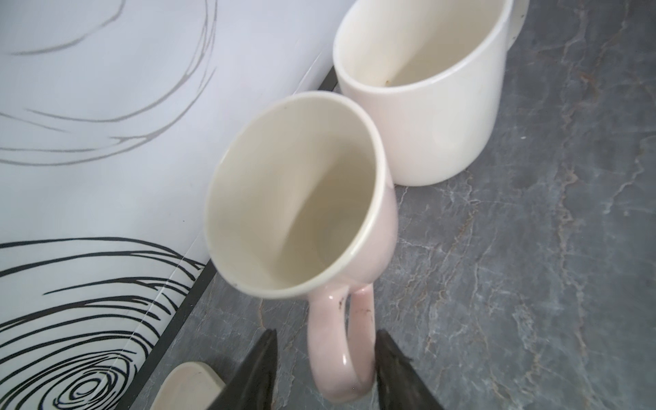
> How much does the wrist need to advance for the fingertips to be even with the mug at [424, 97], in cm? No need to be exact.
About 5 cm.
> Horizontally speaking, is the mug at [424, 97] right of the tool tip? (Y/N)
Y.
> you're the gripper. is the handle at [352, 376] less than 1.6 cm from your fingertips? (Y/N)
N.
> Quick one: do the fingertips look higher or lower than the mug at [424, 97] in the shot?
Lower.
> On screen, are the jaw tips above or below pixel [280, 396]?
Above.
